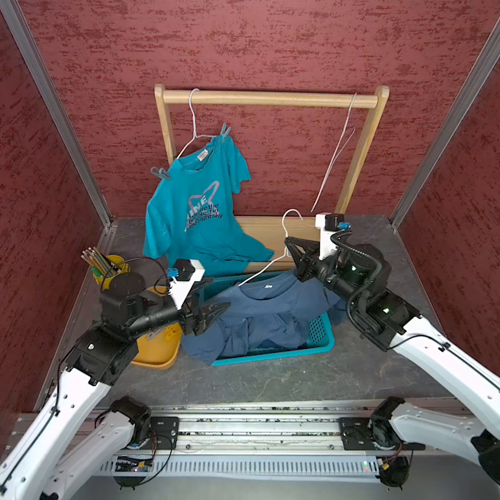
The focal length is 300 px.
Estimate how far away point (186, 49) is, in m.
0.786
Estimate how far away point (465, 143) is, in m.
0.900
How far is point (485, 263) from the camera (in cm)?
82.4
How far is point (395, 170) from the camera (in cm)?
108.5
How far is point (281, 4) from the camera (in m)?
0.711
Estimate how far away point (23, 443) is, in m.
0.410
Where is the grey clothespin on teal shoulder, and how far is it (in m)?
(161, 173), 0.711 m
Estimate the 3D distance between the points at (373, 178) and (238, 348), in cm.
77.8
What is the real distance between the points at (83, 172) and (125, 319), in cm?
77.1
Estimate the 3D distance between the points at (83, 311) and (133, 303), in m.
0.633
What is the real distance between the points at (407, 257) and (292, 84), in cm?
78.1
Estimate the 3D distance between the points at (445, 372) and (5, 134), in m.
1.022
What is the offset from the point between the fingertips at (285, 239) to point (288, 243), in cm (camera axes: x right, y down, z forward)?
0.4, 0.9, -1.0
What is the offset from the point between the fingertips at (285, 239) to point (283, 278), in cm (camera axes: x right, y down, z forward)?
0.2, 9.4, 4.1
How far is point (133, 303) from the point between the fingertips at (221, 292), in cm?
19.8
